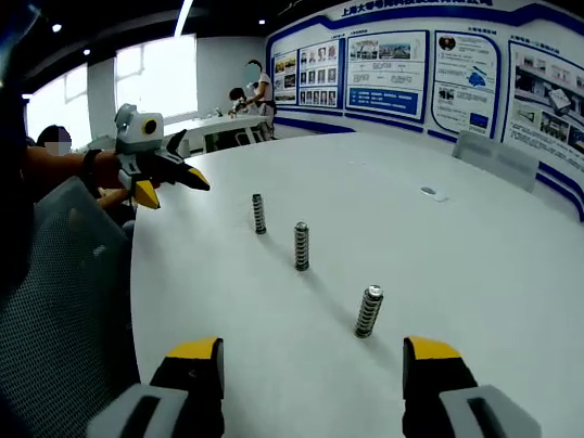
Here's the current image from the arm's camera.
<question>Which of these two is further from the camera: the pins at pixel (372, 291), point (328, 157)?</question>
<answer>Point (328, 157)</answer>
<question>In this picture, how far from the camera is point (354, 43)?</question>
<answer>217 centimetres</answer>
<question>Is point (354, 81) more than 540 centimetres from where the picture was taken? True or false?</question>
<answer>False</answer>
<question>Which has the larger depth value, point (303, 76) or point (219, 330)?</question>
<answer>Point (303, 76)</answer>
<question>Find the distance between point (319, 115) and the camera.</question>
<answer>321 centimetres</answer>
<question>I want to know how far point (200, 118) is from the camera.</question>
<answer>331 centimetres</answer>
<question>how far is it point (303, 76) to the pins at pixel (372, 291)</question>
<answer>389 centimetres</answer>
